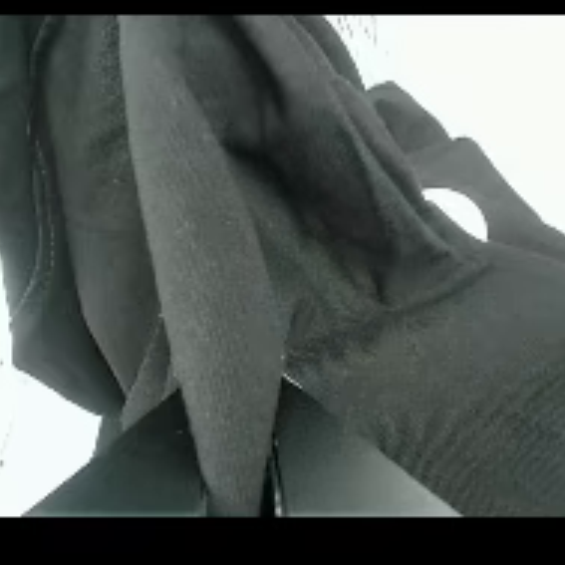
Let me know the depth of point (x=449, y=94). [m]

0.511 meters

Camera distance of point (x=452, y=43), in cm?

55.4 centimeters

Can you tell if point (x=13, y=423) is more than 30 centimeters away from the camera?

Yes

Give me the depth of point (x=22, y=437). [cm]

43.7 centimeters

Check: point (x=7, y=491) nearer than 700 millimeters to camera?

Yes

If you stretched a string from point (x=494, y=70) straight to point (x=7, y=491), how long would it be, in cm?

44.0 centimeters

